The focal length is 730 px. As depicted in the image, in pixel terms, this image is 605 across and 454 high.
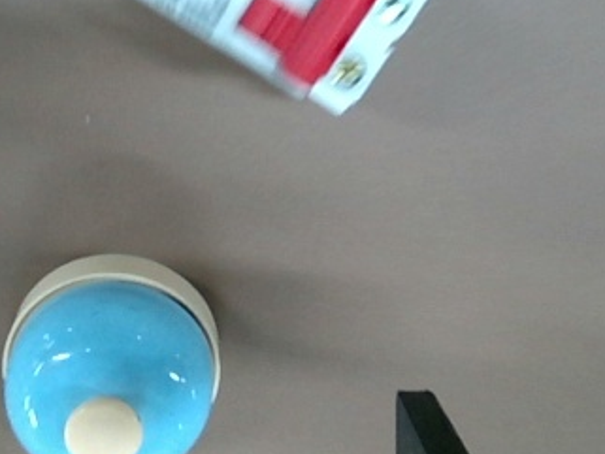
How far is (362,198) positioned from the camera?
0.720 ft

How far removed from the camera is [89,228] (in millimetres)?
211

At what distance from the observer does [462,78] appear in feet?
0.691

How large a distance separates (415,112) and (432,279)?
0.175ft

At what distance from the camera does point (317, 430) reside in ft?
0.806

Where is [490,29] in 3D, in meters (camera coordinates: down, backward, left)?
(-0.056, -0.207, -0.053)

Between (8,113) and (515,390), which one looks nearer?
(8,113)

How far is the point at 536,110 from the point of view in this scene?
0.217 meters

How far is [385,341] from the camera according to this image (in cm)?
23.8

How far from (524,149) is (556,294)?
0.050m

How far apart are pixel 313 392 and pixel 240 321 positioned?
0.035 m

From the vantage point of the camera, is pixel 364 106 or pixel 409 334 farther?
pixel 409 334

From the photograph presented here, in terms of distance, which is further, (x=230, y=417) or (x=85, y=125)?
(x=230, y=417)

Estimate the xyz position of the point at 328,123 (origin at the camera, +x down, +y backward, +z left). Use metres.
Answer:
(-0.030, -0.210, -0.007)

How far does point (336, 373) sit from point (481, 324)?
0.158ft

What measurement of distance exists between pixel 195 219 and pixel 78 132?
42 millimetres

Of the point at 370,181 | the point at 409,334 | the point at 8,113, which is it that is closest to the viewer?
the point at 8,113

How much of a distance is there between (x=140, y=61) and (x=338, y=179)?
0.067m

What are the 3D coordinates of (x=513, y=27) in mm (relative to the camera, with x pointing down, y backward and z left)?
(-57, -208, -59)

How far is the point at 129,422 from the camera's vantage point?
0.189 meters

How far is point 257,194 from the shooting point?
0.214 metres

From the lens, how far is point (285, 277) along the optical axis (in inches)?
8.86

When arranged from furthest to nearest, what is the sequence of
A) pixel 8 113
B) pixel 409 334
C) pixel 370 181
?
pixel 409 334
pixel 370 181
pixel 8 113
